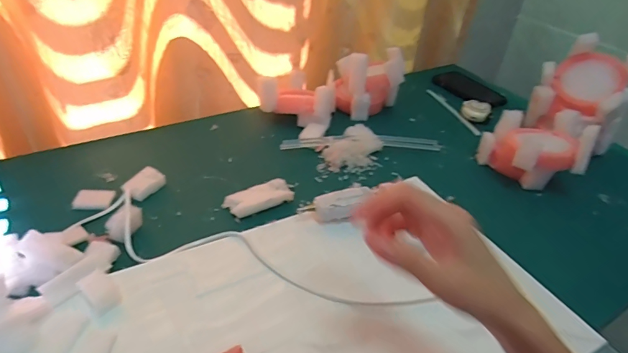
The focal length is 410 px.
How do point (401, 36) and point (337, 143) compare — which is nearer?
point (337, 143)

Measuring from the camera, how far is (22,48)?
0.602 meters

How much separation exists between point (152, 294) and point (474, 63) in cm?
115.8

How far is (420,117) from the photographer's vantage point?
2.564ft

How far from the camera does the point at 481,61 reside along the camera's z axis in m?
1.239

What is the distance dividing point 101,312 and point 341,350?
23.3cm

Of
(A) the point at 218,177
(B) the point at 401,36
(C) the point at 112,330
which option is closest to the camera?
(C) the point at 112,330

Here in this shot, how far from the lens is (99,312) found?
392 millimetres

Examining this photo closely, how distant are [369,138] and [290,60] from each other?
21.8 centimetres

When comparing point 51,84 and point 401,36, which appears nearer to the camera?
point 51,84

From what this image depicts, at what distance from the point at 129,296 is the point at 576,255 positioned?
0.637m

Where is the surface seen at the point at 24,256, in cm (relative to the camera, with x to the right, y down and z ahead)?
(-29.4, 8.2, 41.6)

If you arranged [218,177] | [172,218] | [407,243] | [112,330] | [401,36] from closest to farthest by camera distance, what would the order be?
1. [407,243]
2. [112,330]
3. [172,218]
4. [218,177]
5. [401,36]

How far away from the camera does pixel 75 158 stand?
0.604 metres

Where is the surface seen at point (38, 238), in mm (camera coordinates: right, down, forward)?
(-288, 65, 428)

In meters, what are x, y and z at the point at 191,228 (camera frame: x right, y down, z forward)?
(-0.154, 0.065, 0.513)

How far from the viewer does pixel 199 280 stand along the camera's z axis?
0.434 meters

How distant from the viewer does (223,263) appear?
45.3 centimetres

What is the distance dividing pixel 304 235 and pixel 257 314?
0.115m

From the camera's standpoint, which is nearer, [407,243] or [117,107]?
[407,243]

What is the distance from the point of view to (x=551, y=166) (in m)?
0.588

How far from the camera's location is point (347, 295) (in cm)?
42.5

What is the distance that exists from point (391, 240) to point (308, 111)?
43.9cm
